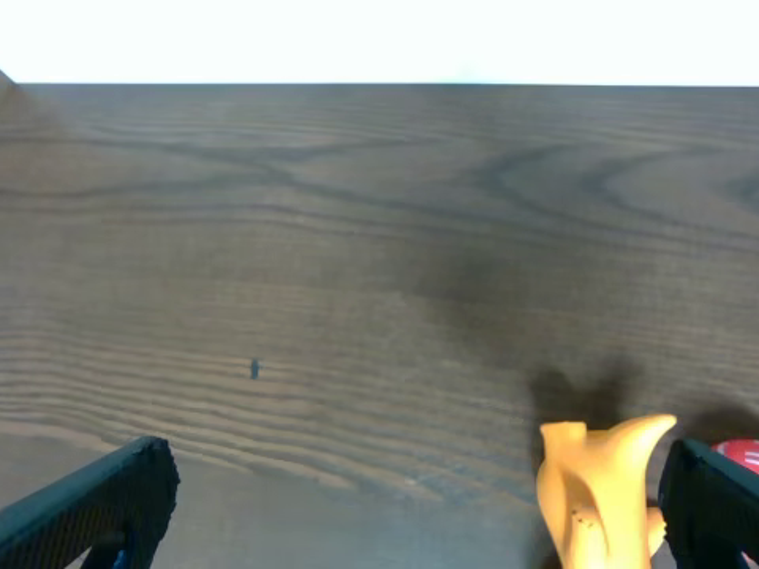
The yellow toy: how far above or below the gripper axis, as the wrist camera sees it? Down: 156 mm.
How far must you still advance to be level with the red ball? 134 mm.
What forward distance along the approach axis separates the fingertips from the yellow toy? 109 mm.
Checking alignment with the red ball: does the arm go left or right? Right.
To get my fingers lined up with the yellow toy, which way and how far do I move sideways? Right: 102 mm.
